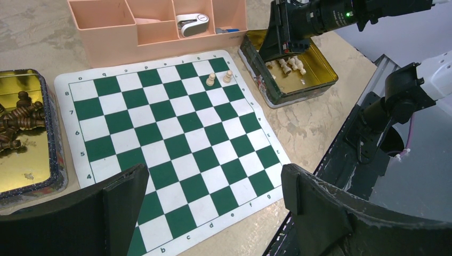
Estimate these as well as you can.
The lateral shift required before the jaws line up with the board near 176,133 is 8.3 centimeters left.
